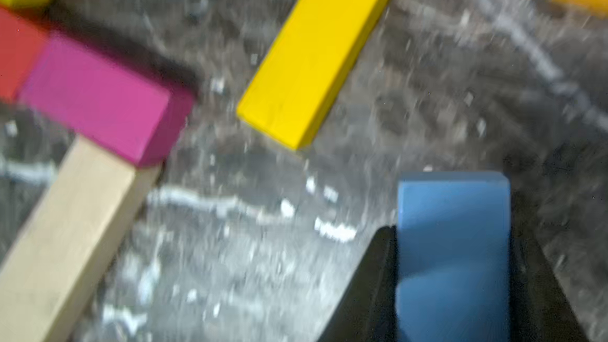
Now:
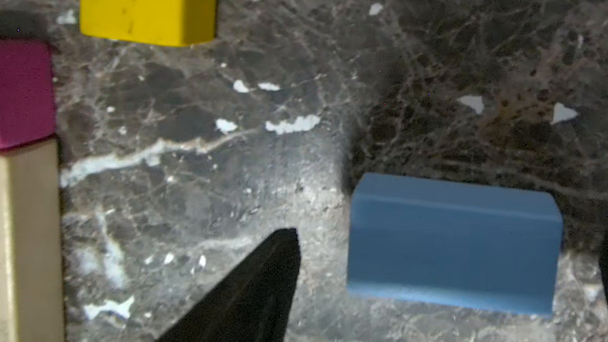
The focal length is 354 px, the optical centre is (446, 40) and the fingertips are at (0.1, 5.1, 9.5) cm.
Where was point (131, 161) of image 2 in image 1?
[206, 203]
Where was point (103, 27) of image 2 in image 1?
[252, 111]
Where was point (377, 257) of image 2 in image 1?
out of view
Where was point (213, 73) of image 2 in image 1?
[296, 166]
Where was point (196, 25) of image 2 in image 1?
[309, 132]
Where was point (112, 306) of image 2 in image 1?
[126, 316]
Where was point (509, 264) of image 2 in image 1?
out of view
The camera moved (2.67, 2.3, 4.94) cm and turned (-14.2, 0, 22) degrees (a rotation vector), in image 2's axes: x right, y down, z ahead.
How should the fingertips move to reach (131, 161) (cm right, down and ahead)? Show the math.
Match in image 1: (206, 203)
Lens distortion: small
With the camera's turn undone = (206, 203) rotated by (14.2, 0, -22) degrees = (285, 175)
Shift in x = 285 - 131 = 154 px
Pixels from centre = 285 - 446 = -161 px
Depth = (focal length × move right - pixels from centre × move ahead) / shift = (354 × 2.67 - (-161) × 4.94) / 154 = (945.18 - (-795.34)) / 154 = 1740.52 / 154 = 11.3 cm
Right of the camera ≈ -10.1 cm
Down from the camera ≈ 3.6 cm
From the fingertips = (right, down, depth) - fingertips = (-10.1, 3.6, 11.3) - (0.1, 5.1, 9.5) = (-10.2, -1.5, 1.8) cm
Between the fingers? no
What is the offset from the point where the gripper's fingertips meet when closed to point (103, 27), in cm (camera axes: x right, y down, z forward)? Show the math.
Match in image 1: (252, 111)
Lens distortion: small
With the camera's turn undone = (252, 111) rotated by (14.2, 0, -22) degrees = (283, 89)
Shift in x = 283 - 103 = 180 px
Pixels from centre = 283 - 446 = -163 px
Depth = (focal length × move right - pixels from centre × move ahead) / shift = (354 × 2.67 - (-163) × 4.94) / 180 = (945.18 - (-805.22)) / 180 = 1750.4 / 180 = 9.7 cm
Right of the camera = (x - centre x) × depth / focal length = (103 - 446) × 9.7 / 354 = -9.4 cm
Down from the camera = (y - centre y) × depth / focal length = (27 - 40) × 9.7 / 354 = -0.4 cm
From the fingertips = (right, down, depth) - fingertips = (-9.4, -0.4, 9.7) - (0.1, 5.1, 9.5) = (-9.5, -5.5, 0.2) cm
Between the fingers? no
